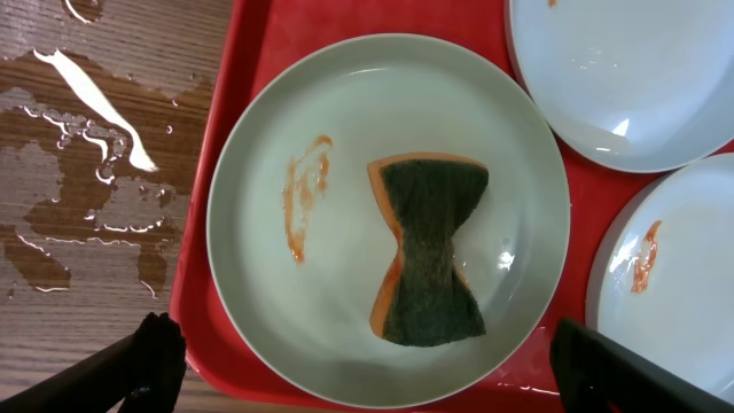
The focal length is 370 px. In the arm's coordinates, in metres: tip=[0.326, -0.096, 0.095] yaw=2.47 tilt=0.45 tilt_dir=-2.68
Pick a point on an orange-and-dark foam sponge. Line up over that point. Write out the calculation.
Orange-and-dark foam sponge: pixel (429, 185)
Spot straight below the gripper: (327, 261)
Offset right in the picture ≈ 0.042 m
Offset up in the picture ≈ 0.040 m
Picture right, in the arm's axes = (cos(yaw), sin(yaw)) = (cos(2.47), sin(2.47)) = (-0.783, 0.622)
Picture up, in the arm's axes = (-sin(yaw), cos(yaw)) = (-0.622, -0.783)
Move = offset right × picture right + offset up × picture up = 0.042 × (-0.783, 0.622) + 0.040 × (-0.622, -0.783) = (-0.058, -0.005) m
New position = tip + move = (0.326, -0.096) + (-0.058, -0.005) = (0.268, -0.101) m
Distance to move = √((-0.058)² + (-0.005)²) = 0.058 m
Lined up already (within 0.02 m)? 0.058 ≥ 0.02, so no
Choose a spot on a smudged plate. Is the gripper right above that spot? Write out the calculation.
Smudged plate: pixel (666, 317)
Spot straight below the gripper: (327, 261)
Offset right in the picture ≈ 0.226 m
Offset up in the picture ≈ -0.046 m
Picture right, in the arm's axes = (cos(yaw), sin(yaw)) = (cos(2.47), sin(2.47)) = (-0.783, 0.622)
Picture up, in the arm's axes = (-sin(yaw), cos(yaw)) = (-0.622, -0.783)
Move = offset right × picture right + offset up × picture up = 0.226 × (-0.783, 0.622) + (-0.046) × (-0.622, -0.783) = (-0.148, 0.177) m
New position = tip + move = (0.326, -0.096) + (-0.148, 0.177) = (0.178, 0.081) m
Distance to move = √((-0.148)² + 0.177²) = 0.231 m
Lined up (within 0.02 m)? 0.231 ≥ 0.02, so no
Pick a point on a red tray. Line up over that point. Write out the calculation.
Red tray: pixel (281, 29)
Spot straight below the gripper: (327, 261)
Offset right in the picture ≈ -0.023 m
Offset up in the picture ≈ 0.117 m
Picture right, in the arm's axes = (cos(yaw), sin(yaw)) = (cos(2.47), sin(2.47)) = (-0.783, 0.622)
Picture up, in the arm's axes = (-sin(yaw), cos(yaw)) = (-0.622, -0.783)
Move = offset right × picture right + offset up × picture up = -0.023 × (-0.783, 0.622) + 0.117 × (-0.622, -0.783) = (-0.055, -0.106) m
New position = tip + move = (0.326, -0.096) + (-0.055, -0.106) = (0.271, -0.202) m
Distance to move = √((-0.055)² + (-0.106)²) = 0.119 m
Lined up already (within 0.02 m)? 0.119 ≥ 0.02, so no
